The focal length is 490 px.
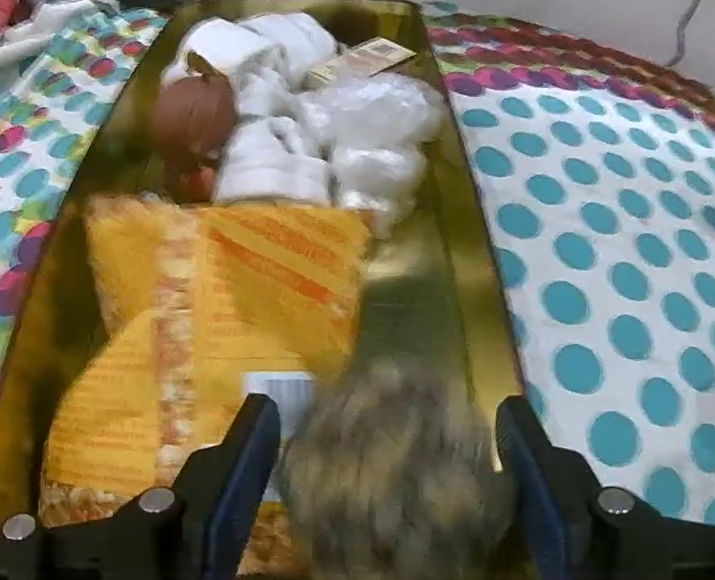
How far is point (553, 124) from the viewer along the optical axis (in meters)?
0.291

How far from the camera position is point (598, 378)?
0.622ft

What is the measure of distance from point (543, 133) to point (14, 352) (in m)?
0.300

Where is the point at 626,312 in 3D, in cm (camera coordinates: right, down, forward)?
(12.8, 1.2, 21.0)

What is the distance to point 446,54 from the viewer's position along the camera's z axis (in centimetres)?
33.5

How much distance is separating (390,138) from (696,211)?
0.690 feet

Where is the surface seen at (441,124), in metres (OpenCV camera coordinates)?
(0.036, -0.071, 0.201)

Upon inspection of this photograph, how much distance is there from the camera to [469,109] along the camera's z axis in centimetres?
29.4

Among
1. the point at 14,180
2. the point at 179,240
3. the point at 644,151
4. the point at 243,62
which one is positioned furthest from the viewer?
the point at 644,151

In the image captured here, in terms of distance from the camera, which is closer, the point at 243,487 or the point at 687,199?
the point at 243,487

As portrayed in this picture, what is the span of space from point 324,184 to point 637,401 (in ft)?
0.537

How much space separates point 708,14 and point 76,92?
0.543 metres

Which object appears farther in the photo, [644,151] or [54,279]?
[644,151]

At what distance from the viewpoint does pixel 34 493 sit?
0.124m

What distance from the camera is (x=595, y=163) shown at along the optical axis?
0.272m

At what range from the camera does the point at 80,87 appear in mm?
296

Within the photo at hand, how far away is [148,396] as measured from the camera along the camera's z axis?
0.134 m

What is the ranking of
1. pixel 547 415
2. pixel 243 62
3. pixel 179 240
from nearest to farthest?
pixel 179 240
pixel 547 415
pixel 243 62

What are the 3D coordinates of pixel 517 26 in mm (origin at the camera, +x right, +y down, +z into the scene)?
(143, -239, 382)

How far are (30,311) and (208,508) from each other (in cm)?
10.6

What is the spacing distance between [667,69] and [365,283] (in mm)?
396

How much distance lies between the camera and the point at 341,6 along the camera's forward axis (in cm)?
27.5

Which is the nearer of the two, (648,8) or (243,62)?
(243,62)
